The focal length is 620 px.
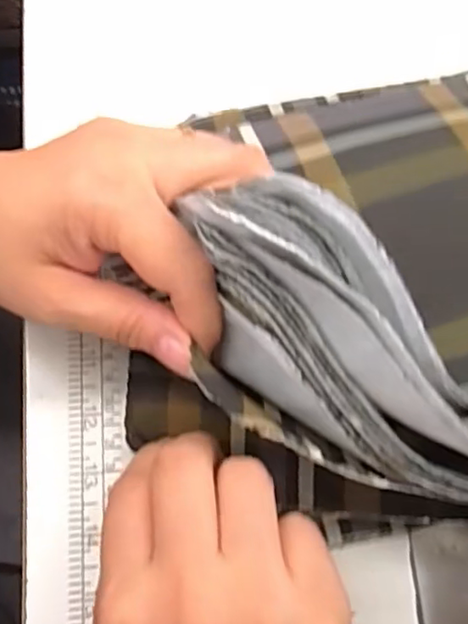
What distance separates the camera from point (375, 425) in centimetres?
22.0

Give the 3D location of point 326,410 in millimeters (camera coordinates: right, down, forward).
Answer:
(30, 33, 217)

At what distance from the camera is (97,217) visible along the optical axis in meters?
0.205

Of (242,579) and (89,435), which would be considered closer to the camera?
(242,579)

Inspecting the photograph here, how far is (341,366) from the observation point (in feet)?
0.709

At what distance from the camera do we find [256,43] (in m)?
0.396

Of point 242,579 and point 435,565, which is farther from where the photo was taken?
point 435,565

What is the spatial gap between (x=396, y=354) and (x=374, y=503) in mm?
89

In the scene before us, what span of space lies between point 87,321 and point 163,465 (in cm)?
5.8

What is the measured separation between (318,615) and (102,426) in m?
0.127

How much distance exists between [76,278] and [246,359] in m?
0.069

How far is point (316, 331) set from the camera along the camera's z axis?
213 mm

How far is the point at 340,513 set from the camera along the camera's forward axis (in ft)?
0.853

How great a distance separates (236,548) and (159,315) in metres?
0.082

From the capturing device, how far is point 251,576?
18.9cm

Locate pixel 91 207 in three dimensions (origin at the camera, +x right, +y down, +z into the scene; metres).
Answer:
(-0.049, -0.035, 0.204)

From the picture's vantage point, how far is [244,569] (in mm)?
190

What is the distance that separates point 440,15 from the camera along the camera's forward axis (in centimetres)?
40.3

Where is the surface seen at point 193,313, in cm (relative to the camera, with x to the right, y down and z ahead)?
(-1.6, 0.0, 22.0)
